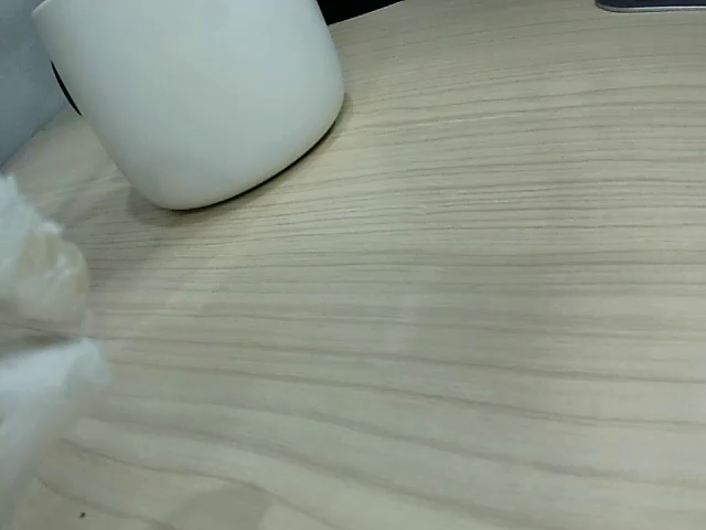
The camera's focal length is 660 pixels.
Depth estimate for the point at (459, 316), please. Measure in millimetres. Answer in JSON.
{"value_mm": 118}
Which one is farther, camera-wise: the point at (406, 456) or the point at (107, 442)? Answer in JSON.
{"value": "point at (107, 442)"}
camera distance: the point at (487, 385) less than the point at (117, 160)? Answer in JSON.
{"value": true}
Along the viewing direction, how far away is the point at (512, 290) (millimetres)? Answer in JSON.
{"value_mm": 117}
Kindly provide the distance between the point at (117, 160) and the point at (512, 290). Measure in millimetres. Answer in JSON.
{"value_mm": 129}
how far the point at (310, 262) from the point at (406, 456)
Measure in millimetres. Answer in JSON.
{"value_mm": 63}
